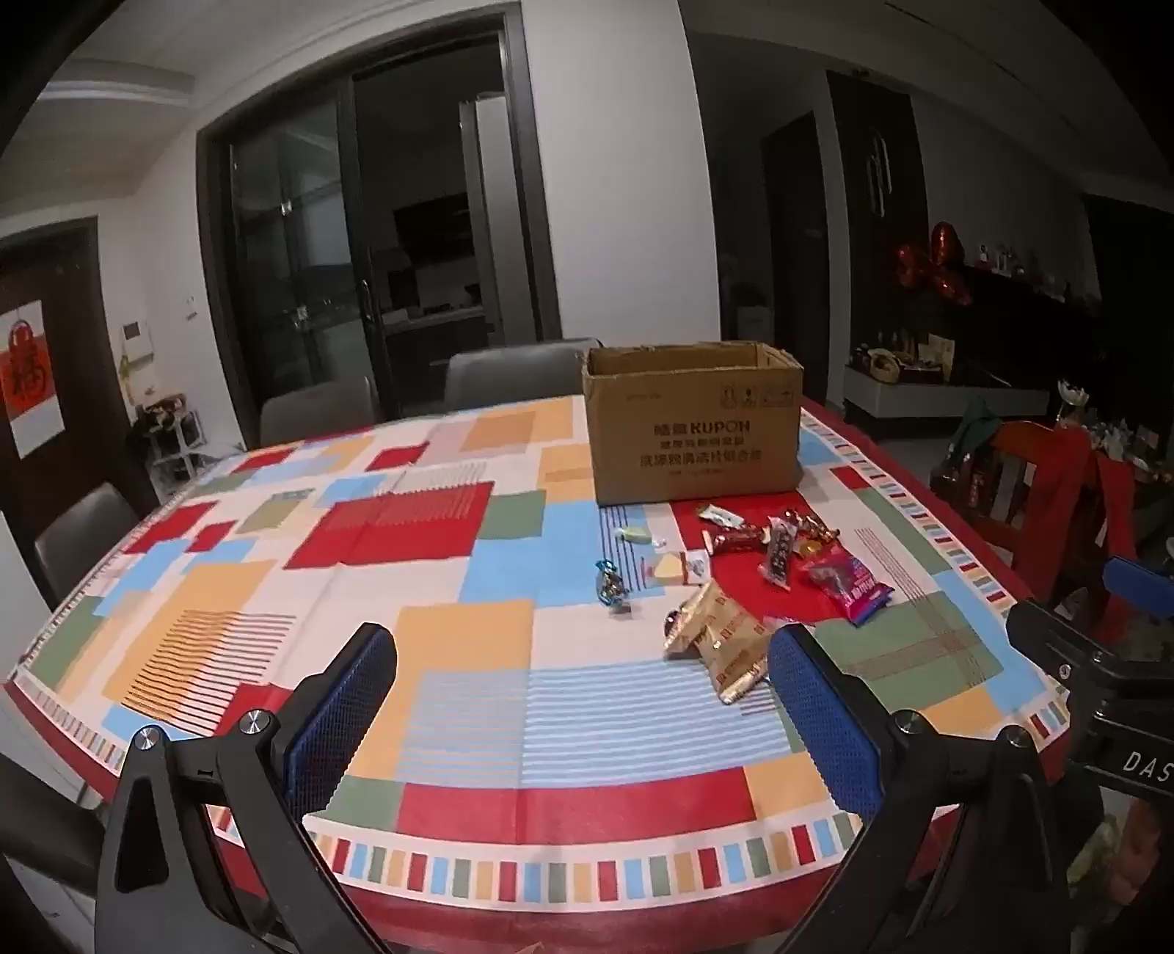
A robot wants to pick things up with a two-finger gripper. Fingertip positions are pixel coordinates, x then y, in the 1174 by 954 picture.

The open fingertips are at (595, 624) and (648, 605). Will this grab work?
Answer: No

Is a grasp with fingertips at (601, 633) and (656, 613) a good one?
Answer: No

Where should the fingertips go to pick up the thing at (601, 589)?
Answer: [[583, 592], [632, 580]]

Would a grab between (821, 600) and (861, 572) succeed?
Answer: Yes

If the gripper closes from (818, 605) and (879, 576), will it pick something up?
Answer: Yes

